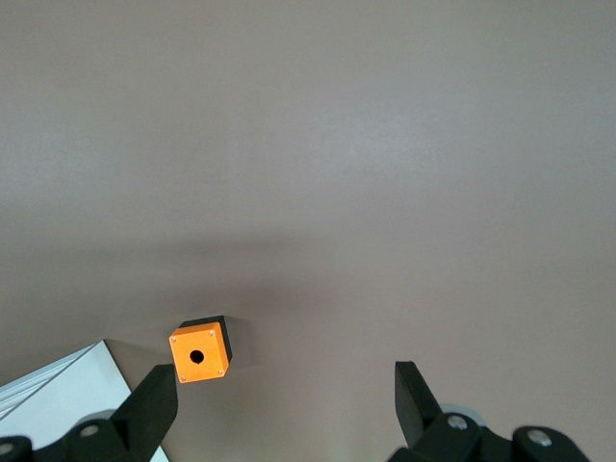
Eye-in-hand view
<question>How big is the sideways gap from the hand to the metal bolt at pixel (537, 437), and which way? In inches, please. Count right as positive.</question>
<answer>2.7</answer>
